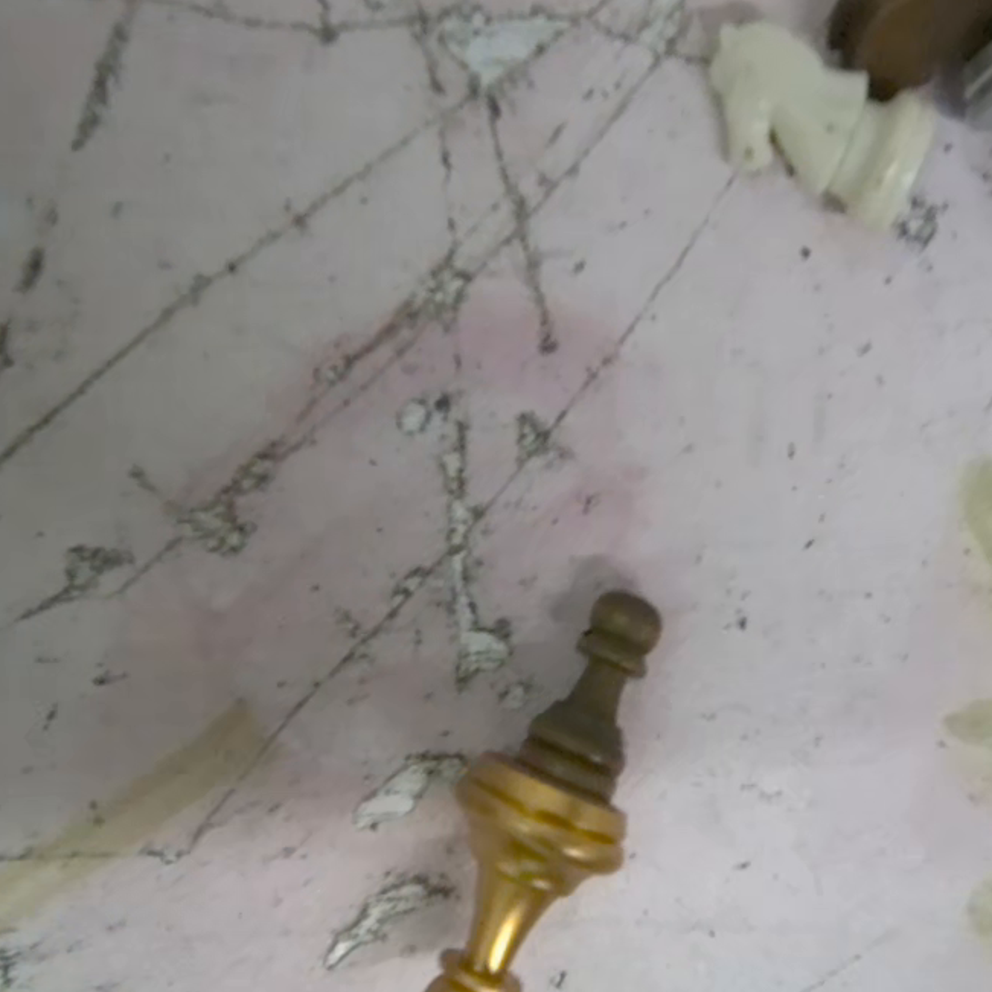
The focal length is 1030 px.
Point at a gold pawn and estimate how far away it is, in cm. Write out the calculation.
Position in the image: (544, 826)
Opposite edges: (466, 828), (622, 856)
Span in pixels = √((622 - 466)² + (856 - 828)²) = 158 px
True span ≈ 2.2 cm
Depth = focal length × true span / span in pixels = 1030 × 2.2 / 158 = 14.3 cm
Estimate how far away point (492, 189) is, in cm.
14.1
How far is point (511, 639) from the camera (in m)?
0.153
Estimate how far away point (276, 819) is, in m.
0.150
